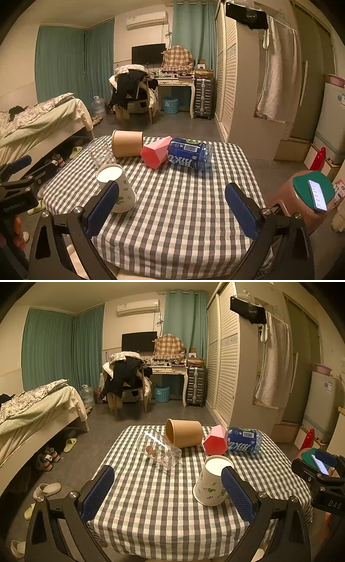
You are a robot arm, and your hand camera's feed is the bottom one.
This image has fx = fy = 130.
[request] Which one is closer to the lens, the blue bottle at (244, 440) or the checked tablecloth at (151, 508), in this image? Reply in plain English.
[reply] The blue bottle at (244, 440) and the checked tablecloth at (151, 508) differ in depth, and the closer of them is the checked tablecloth.
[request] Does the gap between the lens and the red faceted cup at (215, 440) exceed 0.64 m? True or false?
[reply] False
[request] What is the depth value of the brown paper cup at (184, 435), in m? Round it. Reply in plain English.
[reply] From where the picture was taken, the brown paper cup at (184, 435) is about 0.34 m away.
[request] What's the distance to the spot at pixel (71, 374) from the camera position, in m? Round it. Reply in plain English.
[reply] The estimated depth of the spot at pixel (71, 374) from the camera is 2.58 m.
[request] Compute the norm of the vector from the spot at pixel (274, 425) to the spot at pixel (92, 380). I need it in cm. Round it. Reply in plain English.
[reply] The straight-line distance between the spot at pixel (274, 425) and the spot at pixel (92, 380) is 361 cm.
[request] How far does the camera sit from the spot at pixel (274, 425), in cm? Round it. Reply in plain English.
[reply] In camera coordinates, the spot at pixel (274, 425) has a depth of 117 cm.
